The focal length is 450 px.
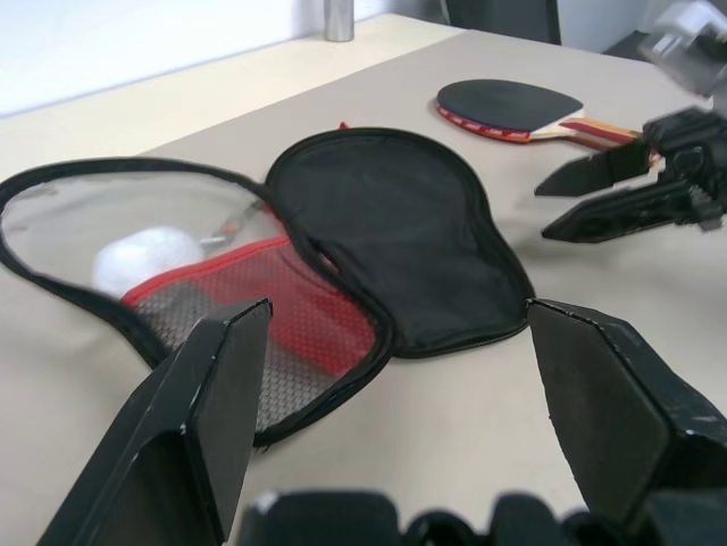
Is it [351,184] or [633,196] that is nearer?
[633,196]

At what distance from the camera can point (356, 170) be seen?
0.382m

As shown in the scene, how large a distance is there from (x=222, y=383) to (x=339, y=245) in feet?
0.781

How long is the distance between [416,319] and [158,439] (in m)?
0.211

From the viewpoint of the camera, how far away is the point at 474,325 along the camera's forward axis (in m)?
0.260

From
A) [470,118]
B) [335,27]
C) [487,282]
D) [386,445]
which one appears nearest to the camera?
[386,445]

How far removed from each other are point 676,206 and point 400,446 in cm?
20.3

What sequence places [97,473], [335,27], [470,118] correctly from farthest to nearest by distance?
[335,27] → [470,118] → [97,473]

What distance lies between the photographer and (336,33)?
0.727 metres

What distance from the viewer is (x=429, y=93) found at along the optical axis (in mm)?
545

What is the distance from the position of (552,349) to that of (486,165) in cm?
35.0

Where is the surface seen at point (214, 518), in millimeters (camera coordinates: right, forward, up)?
(-22, 66, -36)

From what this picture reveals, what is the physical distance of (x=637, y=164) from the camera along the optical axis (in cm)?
29.8

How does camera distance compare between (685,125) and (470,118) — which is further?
(470,118)

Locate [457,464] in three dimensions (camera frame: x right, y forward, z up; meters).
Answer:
(0.042, 0.197, -0.084)

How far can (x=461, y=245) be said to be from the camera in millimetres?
315

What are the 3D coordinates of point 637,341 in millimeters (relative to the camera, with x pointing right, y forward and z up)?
(45, 73, -11)

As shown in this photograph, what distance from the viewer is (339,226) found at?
32.4 centimetres

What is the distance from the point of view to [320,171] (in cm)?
37.8

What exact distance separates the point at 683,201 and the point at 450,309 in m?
0.142

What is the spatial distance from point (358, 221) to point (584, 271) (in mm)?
160

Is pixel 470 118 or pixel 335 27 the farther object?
pixel 335 27

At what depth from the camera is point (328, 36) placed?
2.406ft
